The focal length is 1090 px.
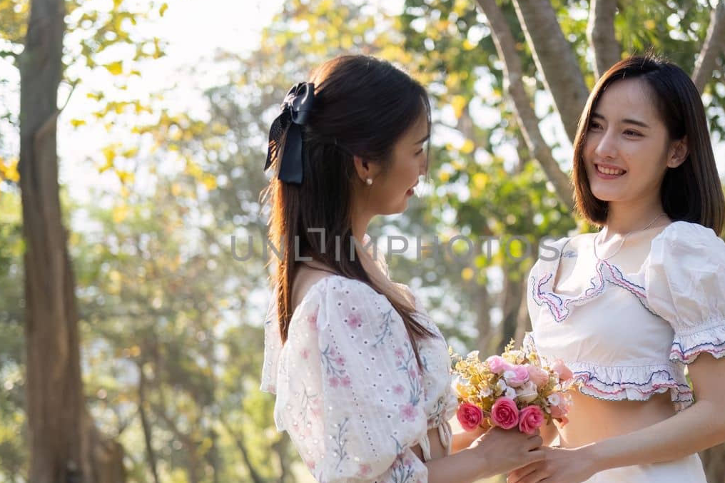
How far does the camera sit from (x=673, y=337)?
6.42 feet

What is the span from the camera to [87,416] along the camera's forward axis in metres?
7.46

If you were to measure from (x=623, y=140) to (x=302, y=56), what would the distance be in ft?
39.5

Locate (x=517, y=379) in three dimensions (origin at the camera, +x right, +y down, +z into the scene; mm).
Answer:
(256, 227, 1785)

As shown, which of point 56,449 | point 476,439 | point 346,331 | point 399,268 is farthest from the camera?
point 399,268

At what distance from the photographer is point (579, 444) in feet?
6.73

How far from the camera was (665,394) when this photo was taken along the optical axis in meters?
1.97

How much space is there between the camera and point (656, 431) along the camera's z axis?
184 cm

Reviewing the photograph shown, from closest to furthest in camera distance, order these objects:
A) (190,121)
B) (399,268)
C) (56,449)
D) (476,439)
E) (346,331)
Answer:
(346,331), (476,439), (56,449), (190,121), (399,268)

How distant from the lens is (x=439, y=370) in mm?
1719

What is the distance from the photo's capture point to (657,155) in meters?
2.07

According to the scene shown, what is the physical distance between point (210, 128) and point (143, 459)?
7.42 meters

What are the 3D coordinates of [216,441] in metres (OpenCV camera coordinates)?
(-2.57, 3.54, 19.29)

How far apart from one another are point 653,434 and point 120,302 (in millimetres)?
13637

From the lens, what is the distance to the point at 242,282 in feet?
51.5

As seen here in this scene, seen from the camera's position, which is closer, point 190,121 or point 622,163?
point 622,163

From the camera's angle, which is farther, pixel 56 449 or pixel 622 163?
pixel 56 449

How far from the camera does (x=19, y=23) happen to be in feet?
22.4

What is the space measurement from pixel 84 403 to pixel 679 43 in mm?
4447

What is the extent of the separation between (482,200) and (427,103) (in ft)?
18.6

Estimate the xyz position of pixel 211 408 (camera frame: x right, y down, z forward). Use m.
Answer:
(-2.43, 2.70, 17.64)

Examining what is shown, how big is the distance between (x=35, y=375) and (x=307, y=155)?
595 centimetres
